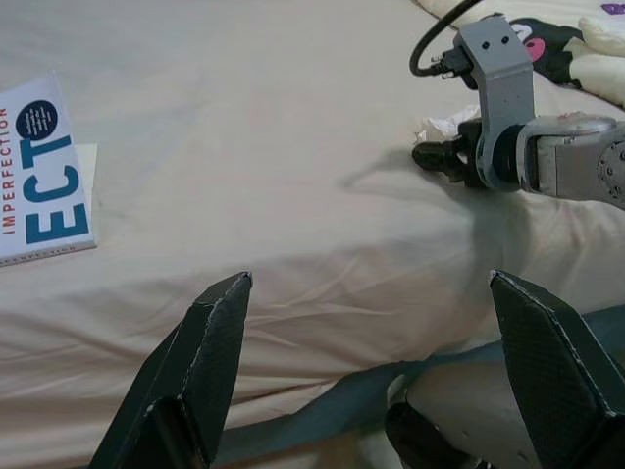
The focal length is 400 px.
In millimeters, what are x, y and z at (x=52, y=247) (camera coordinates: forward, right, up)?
(276, -181, -9)

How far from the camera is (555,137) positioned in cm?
28.1

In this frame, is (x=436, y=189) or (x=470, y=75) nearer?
(x=470, y=75)

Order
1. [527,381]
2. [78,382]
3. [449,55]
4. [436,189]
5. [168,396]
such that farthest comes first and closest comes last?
[436,189]
[449,55]
[78,382]
[527,381]
[168,396]

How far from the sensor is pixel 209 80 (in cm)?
54.5

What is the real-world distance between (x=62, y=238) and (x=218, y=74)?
1.216 feet

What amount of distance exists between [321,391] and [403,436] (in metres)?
0.085

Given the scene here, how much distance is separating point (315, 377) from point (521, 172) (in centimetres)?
24.8

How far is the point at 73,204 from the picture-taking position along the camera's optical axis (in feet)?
0.953

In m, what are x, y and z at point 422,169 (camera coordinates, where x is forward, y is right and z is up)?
(0.391, 0.110, 0.065)

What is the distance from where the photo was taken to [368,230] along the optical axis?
32.4 cm

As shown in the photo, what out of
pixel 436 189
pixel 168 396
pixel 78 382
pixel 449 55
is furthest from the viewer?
pixel 436 189

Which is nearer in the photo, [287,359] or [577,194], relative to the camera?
[577,194]

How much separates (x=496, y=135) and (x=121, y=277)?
12.21 inches

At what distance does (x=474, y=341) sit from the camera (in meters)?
0.412

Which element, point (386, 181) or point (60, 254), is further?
point (386, 181)

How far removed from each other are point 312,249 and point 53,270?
18.1 cm

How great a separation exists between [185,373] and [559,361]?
0.070m

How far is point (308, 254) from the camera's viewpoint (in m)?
0.303

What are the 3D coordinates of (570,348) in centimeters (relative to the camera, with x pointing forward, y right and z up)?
(7.3, 4.9, -2.2)

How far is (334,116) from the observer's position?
47.0 cm

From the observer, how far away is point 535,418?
3.21 inches

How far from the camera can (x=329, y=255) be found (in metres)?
0.307
